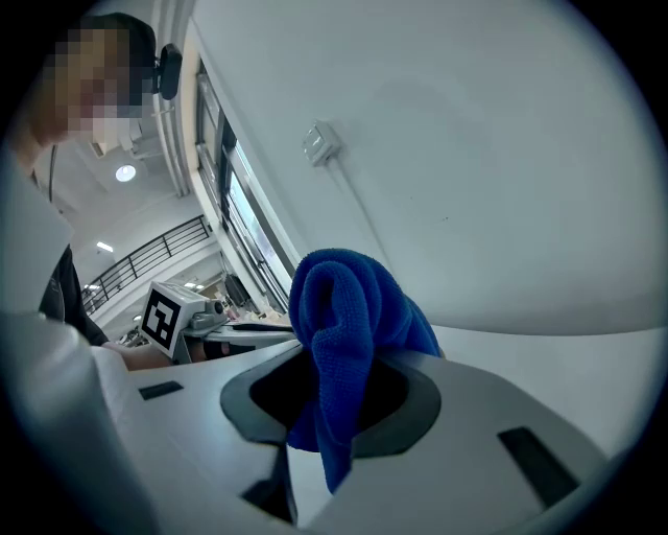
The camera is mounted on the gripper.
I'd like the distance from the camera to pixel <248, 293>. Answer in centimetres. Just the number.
330.2
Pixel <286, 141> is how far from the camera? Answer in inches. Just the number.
16.1
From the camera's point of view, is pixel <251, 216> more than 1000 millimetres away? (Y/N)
Y.
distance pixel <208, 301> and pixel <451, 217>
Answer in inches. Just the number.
16.2
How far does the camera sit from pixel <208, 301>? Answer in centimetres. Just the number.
18.8
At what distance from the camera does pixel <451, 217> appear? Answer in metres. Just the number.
0.233
